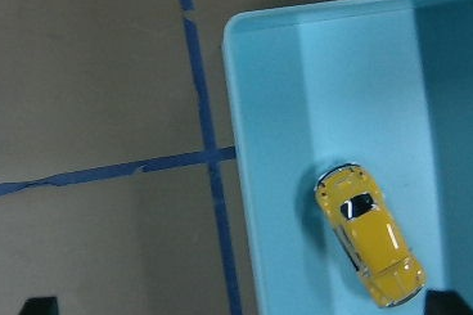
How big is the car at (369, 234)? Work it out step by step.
True span ≈ 11.8 cm
Endpoints: (333, 168), (405, 300)
Span in the image = √((405 - 333)² + (300 - 168)²) = 150 px
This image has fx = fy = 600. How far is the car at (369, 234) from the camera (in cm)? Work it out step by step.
Depth = focal length · true span / span in the image = 600 · 11.8 / 150 = 47.2 cm
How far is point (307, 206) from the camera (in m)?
0.486
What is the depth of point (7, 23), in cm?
46.4
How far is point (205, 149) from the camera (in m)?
0.482
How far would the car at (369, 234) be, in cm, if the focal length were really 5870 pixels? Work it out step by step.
Depth = focal length · true span / span in the image = 5870 · 11.8 / 150 = 461.8 cm
